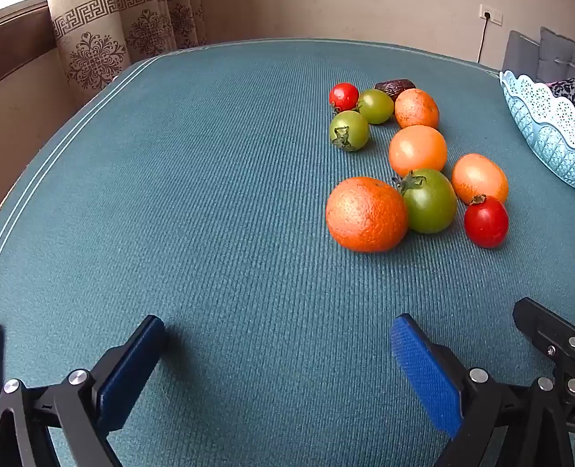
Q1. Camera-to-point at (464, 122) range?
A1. 0.229 m

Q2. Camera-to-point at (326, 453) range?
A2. 0.081 m

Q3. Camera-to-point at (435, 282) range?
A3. 0.125 m

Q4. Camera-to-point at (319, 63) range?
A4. 0.313 m

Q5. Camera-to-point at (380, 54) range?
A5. 0.365 m

